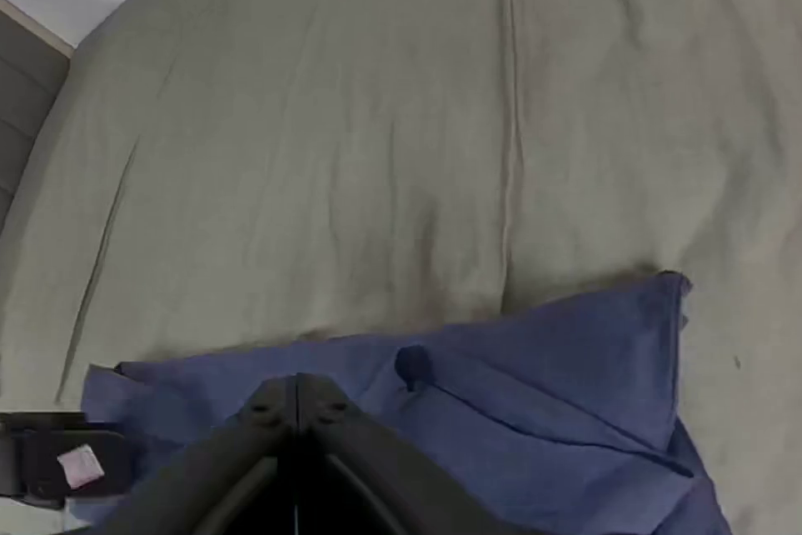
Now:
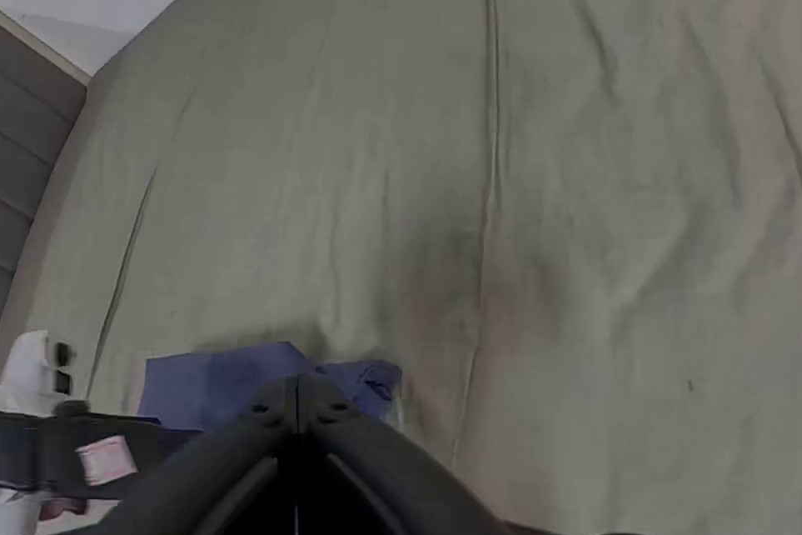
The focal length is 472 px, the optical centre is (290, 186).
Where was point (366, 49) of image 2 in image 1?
[365, 3]
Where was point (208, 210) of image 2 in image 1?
[195, 176]
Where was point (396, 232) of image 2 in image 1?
[404, 193]
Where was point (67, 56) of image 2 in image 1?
[49, 26]
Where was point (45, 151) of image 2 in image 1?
[26, 124]
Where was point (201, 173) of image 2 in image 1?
[187, 138]
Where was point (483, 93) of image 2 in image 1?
[496, 44]
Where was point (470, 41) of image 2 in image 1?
out of view
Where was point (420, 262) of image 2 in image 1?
[432, 225]
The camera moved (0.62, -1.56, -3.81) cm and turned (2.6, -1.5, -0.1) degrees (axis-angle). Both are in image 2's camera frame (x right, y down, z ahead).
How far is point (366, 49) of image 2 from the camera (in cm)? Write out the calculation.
In image 1: (365, 3)
Lens distortion: too large to triangulate
Depth ≈ 50.0 cm
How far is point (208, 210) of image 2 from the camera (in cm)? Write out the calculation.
In image 1: (195, 176)
Lens distortion: small
Corrected for the turn = (195, 176) rotated by (-2.6, 1.5, 0.1) degrees = (208, 197)
Shift in y = 197 - 210 = -13 px
Pixels from centre = 197 - 186 = 11 px
Depth = (focal length × move down - pixels from centre × move ahead) / shift = (472 × (-1.56) - 11 × (-3.81)) / (-13) = (-736.32 - (-41.91)) / (-13) = -694.41 / (-13) = 53.4 cm
